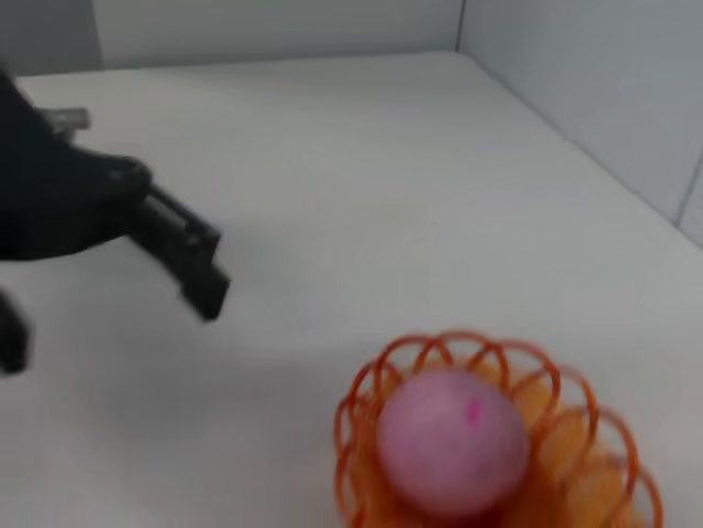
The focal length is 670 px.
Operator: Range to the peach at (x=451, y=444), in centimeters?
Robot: Measured from the camera, the peach at (x=451, y=444) is 27.4 centimeters away.
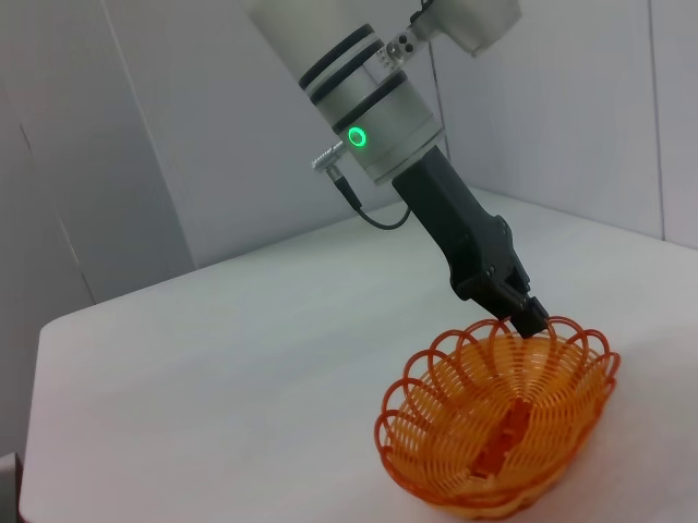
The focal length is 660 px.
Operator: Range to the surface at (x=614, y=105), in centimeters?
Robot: Measured from the camera, the surface at (x=614, y=105) is 64.5 centimeters away.
